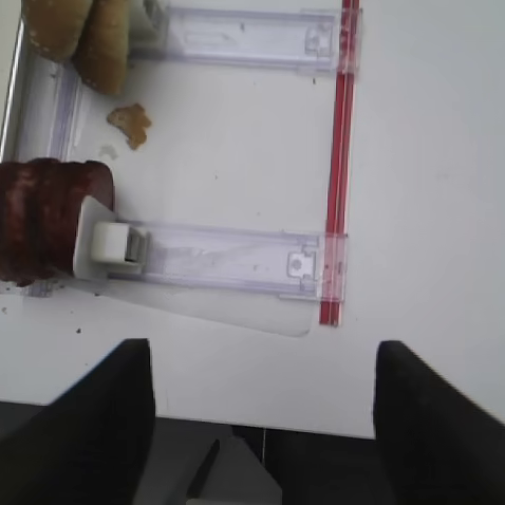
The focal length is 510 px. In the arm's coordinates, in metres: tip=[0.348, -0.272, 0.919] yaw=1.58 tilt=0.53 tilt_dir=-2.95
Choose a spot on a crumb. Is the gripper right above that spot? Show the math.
Crumb: pixel (131, 120)
Where the gripper would land: (292, 340)
Error right in the picture ≈ -0.093 m
Error up in the picture ≈ 0.125 m
Picture right, in the arm's axes = (cos(yaw), sin(yaw)) = (cos(1.58), sin(1.58)) = (-0.009, 1.000)
Picture up, in the arm's axes = (-sin(yaw), cos(yaw)) = (-1.000, -0.009)
Move = error right × picture right + error up × picture up = -0.093 × (-0.009, 1.000) + 0.125 × (-1.000, -0.009) = (-0.124, -0.094) m
Target = tip + move = (0.348, -0.272) + (-0.124, -0.094) = (0.224, -0.366) m
Distance to move = √((-0.124)² + (-0.094)²) = 0.156 m
Lined up (within 0.02 m)? 0.156 ≥ 0.02, so no
